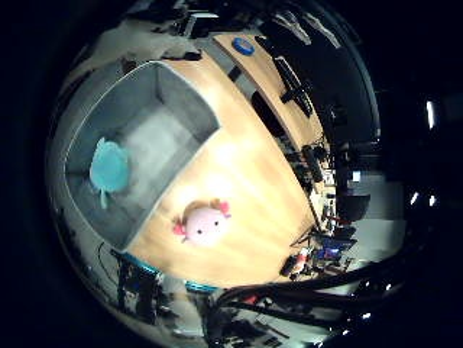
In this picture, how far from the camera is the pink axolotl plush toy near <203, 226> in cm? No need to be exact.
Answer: About 24 cm.
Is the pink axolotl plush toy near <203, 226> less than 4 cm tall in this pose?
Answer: No.
